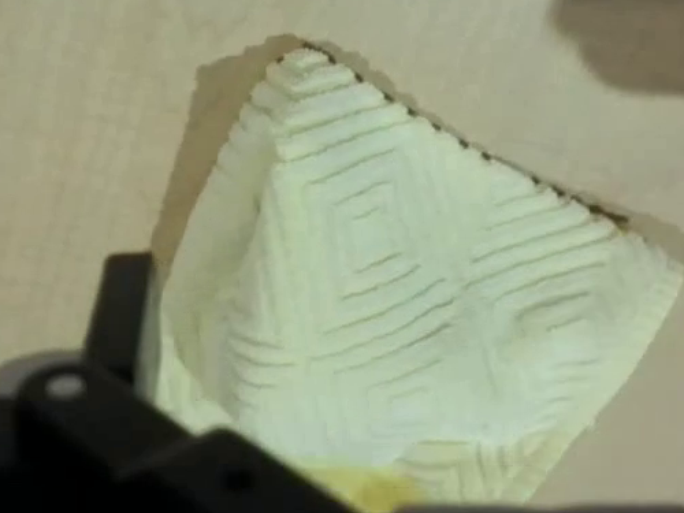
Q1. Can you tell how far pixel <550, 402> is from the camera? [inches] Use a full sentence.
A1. Pixel <550, 402> lies at roughly 18.2 inches from the camera.

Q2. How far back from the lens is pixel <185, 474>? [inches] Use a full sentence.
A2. The depth of pixel <185, 474> is 3.6 inches.

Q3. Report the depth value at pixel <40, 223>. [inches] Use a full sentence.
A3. The range from the camera to pixel <40, 223> is 16.8 inches.

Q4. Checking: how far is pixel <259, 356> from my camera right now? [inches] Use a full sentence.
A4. Pixel <259, 356> has a depth from the camera of 15.8 inches.

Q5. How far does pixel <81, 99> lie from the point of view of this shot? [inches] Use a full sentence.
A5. Pixel <81, 99> has a depth from the camera of 15.4 inches.

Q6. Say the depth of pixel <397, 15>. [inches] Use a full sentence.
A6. Pixel <397, 15> lies at roughly 15.4 inches from the camera.

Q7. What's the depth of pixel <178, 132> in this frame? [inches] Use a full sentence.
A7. Seen from the camera, pixel <178, 132> lies at a depth of 16.1 inches.

